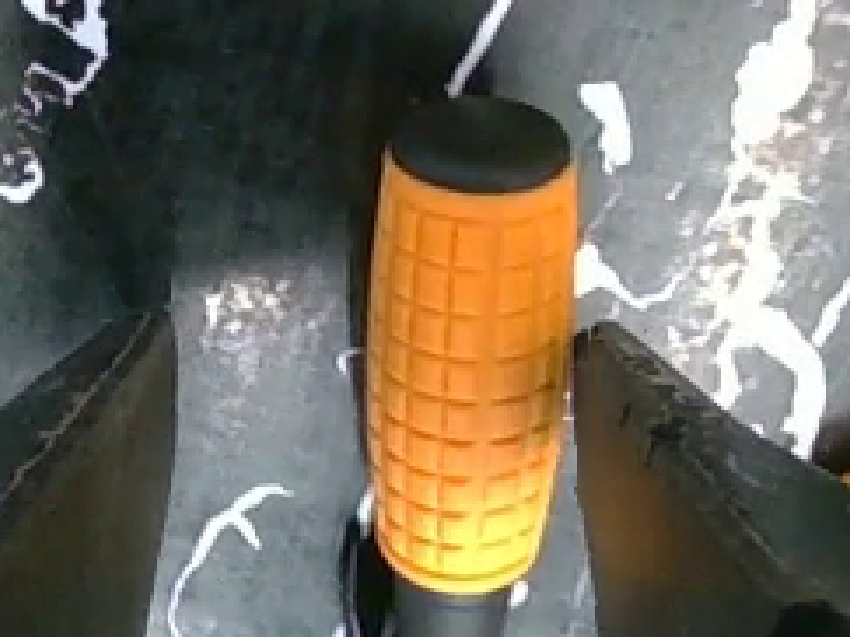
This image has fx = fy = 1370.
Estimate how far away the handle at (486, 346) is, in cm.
14.5
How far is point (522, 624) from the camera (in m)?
0.184
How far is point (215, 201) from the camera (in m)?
0.151
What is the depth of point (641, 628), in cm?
10.7
